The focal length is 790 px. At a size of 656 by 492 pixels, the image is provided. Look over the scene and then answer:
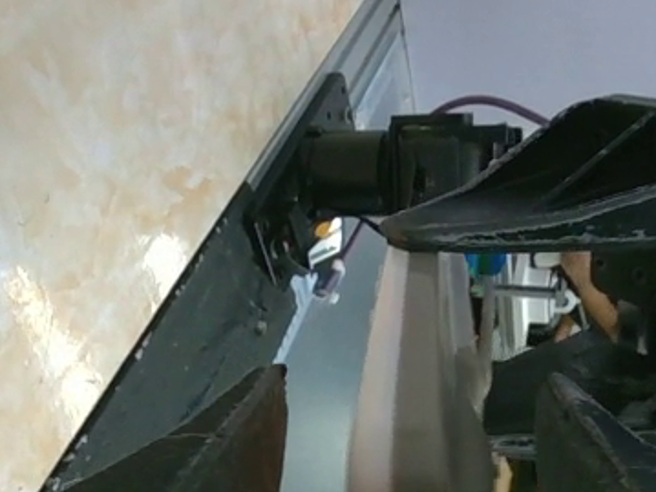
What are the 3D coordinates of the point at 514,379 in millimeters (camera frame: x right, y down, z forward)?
(51, 37, 211)

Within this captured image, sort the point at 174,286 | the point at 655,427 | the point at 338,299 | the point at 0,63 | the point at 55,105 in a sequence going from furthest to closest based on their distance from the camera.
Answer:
the point at 338,299 > the point at 174,286 > the point at 55,105 > the point at 0,63 > the point at 655,427

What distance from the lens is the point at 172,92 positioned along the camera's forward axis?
42.8cm

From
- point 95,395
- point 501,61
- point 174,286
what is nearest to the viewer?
point 95,395

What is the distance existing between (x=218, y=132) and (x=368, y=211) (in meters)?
0.134

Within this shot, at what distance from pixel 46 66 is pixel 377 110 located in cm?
44.8

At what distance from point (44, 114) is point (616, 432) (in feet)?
0.950

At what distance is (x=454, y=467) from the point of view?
117mm

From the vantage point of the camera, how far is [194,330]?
450 millimetres

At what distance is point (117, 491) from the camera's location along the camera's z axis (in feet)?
0.290

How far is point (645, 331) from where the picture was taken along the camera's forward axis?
22.5cm

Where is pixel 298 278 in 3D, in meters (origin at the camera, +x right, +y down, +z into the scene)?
(-0.020, 0.024, 0.580)

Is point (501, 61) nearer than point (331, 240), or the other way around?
point (331, 240)

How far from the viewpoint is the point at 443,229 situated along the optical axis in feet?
0.589

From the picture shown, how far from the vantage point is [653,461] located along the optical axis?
94 mm

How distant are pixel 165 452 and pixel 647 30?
2.528 feet

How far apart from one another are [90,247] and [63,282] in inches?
0.95

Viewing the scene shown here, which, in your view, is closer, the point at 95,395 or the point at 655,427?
the point at 655,427

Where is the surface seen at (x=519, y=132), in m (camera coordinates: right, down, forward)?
(0.133, -0.078, 0.540)

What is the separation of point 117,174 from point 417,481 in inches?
11.75

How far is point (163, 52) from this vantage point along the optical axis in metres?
0.418

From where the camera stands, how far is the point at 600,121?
19.3 cm

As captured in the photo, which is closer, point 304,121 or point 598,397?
point 598,397
